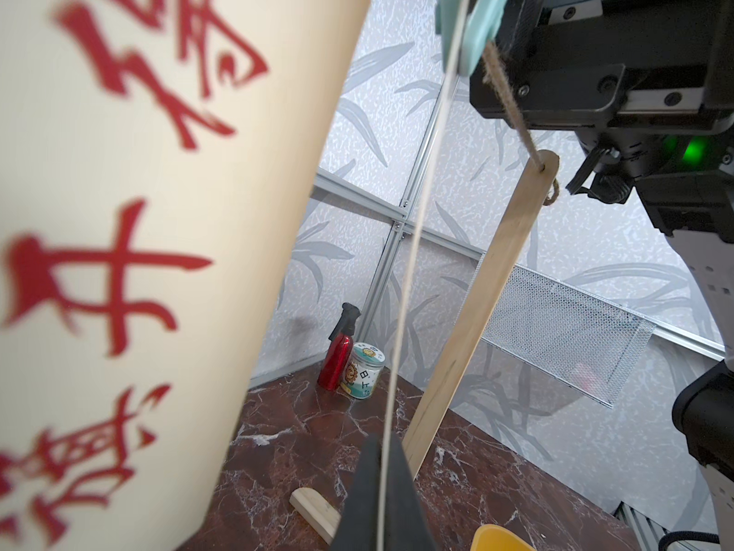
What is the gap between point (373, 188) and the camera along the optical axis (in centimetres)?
75.2

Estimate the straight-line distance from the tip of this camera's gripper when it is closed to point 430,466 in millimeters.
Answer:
553

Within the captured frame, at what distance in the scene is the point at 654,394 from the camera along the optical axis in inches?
25.14

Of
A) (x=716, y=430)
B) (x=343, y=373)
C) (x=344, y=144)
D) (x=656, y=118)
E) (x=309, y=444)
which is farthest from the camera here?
(x=343, y=373)

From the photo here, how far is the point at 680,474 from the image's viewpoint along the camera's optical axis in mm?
619

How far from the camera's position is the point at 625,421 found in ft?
2.176

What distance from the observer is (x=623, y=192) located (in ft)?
0.735

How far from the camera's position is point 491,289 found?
286 mm

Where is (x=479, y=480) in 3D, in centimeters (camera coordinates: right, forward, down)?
(21.2, 57.2, 36.2)

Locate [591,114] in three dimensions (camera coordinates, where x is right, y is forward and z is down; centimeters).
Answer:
(10.8, 14.3, -7.2)

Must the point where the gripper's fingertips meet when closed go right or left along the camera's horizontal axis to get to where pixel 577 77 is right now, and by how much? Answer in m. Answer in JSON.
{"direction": "right", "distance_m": 0.100}

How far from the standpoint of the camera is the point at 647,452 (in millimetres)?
645

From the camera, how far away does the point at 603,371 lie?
25.43 inches

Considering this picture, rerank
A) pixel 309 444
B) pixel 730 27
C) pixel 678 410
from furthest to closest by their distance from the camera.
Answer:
1. pixel 309 444
2. pixel 678 410
3. pixel 730 27

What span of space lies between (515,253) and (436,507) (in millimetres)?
415

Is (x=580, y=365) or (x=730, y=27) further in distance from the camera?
(x=580, y=365)

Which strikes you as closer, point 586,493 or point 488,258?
point 488,258

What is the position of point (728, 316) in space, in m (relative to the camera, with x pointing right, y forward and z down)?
(0.313, 0.251, 0.033)

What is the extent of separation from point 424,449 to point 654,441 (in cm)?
67.0

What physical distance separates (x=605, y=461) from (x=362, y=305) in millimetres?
693

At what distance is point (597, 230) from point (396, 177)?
0.499 meters

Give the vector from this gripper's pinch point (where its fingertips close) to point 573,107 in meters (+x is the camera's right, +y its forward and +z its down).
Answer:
(0.097, 0.051, -0.127)

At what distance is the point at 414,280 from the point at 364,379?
341 millimetres

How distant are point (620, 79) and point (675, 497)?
897 mm

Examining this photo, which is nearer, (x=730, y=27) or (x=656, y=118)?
(x=730, y=27)

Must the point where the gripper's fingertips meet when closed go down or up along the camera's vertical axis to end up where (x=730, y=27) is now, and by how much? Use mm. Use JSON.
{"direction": "up", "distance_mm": 124}

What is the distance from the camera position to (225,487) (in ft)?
1.304
